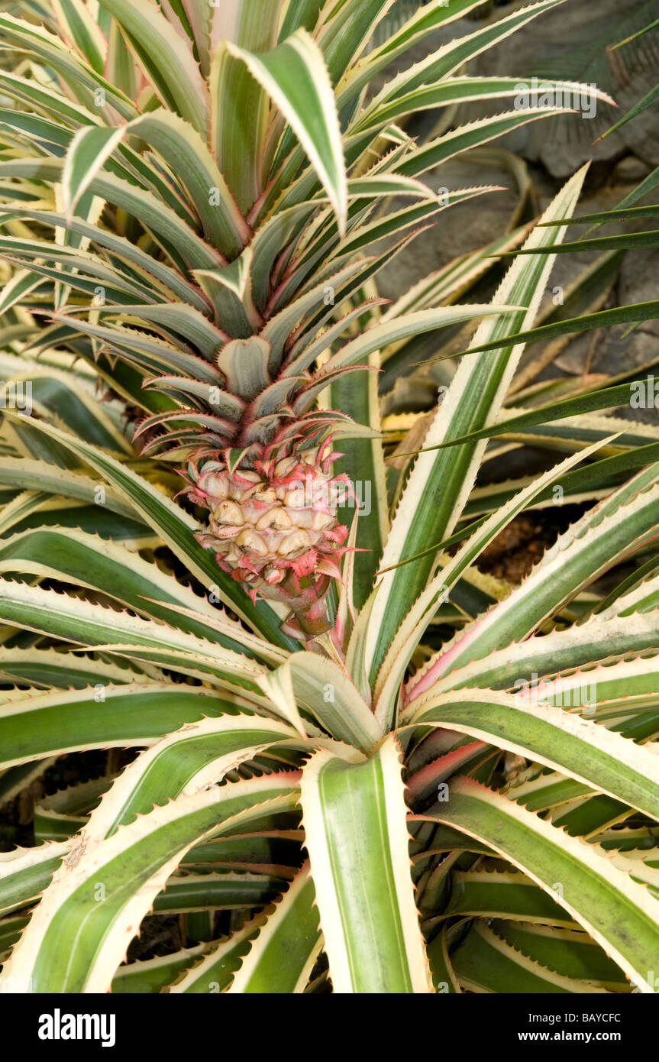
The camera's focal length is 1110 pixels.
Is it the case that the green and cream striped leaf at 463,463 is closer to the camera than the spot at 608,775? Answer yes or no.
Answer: no
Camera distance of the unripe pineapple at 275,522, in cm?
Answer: 58.6 cm
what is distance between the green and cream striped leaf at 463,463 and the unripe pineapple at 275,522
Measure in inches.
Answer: 5.5 in
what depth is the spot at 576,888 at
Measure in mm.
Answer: 515 mm
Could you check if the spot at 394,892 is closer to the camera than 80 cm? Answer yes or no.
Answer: yes
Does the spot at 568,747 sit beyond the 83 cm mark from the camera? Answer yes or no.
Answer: no
